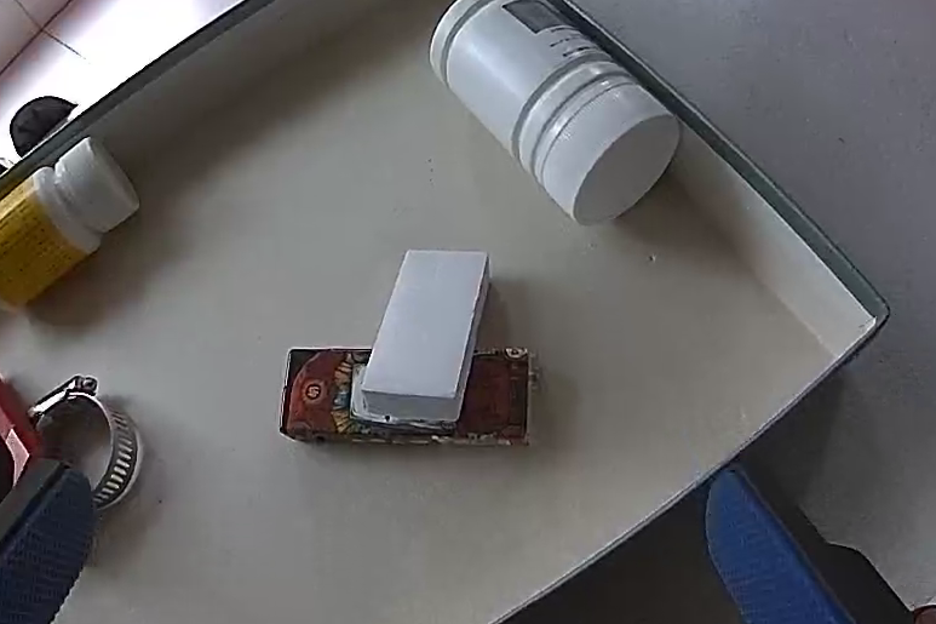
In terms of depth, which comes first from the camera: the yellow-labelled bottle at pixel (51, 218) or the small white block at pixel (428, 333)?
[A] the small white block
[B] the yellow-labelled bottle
A
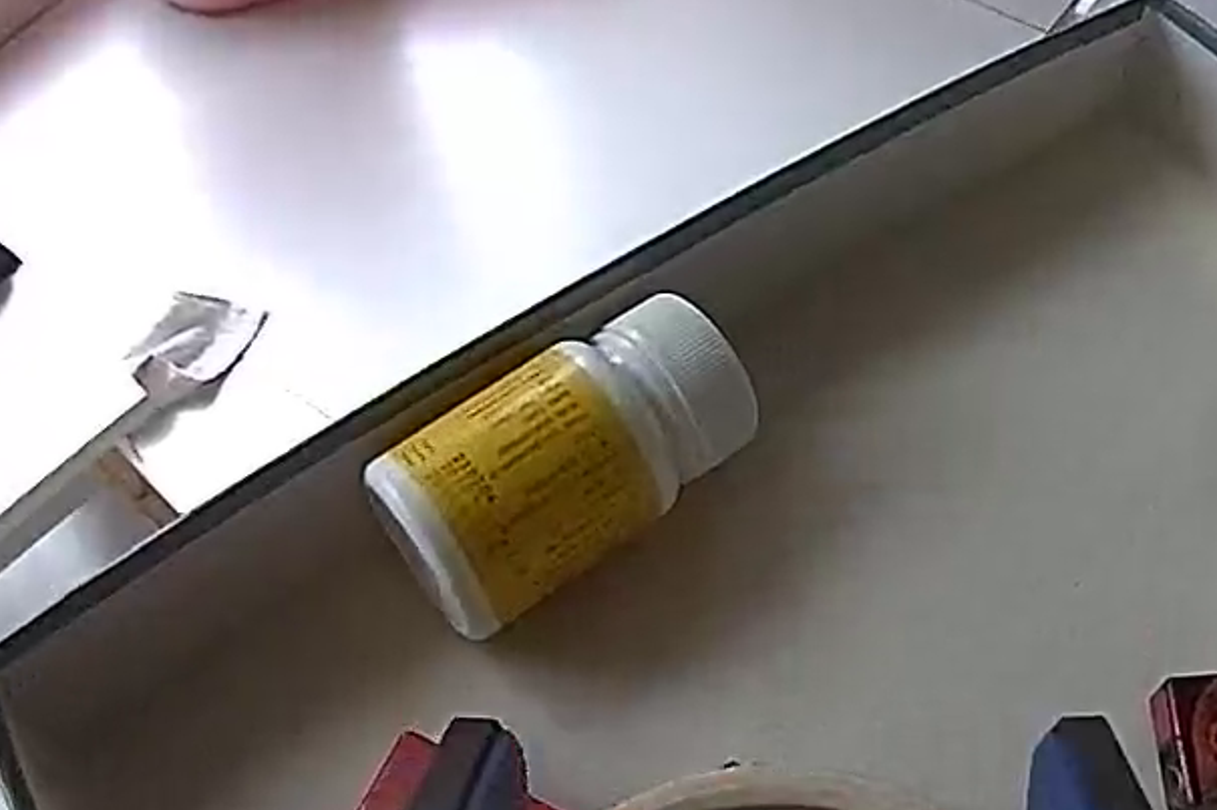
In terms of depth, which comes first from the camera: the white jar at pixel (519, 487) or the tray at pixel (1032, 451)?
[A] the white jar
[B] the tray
A
